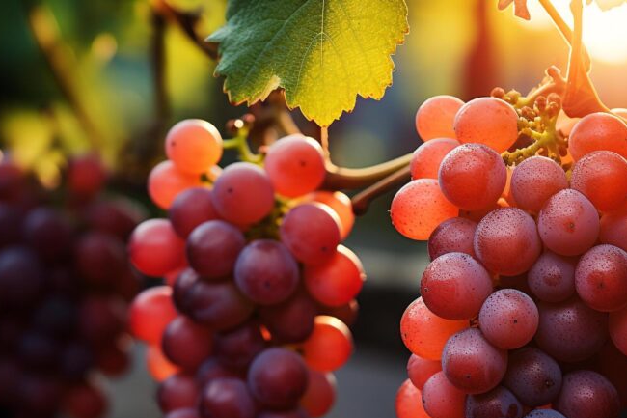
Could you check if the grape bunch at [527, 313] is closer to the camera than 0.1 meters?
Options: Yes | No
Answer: No
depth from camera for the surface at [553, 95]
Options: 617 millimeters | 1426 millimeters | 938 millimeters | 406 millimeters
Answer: 406 millimeters
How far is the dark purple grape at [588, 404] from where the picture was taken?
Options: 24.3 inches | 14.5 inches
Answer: 14.5 inches
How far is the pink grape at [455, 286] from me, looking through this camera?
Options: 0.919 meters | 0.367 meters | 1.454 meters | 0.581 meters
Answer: 0.367 meters
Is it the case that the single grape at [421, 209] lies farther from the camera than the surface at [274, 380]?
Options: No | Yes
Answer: No
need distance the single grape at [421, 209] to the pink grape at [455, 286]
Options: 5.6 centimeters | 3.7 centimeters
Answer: 3.7 centimeters
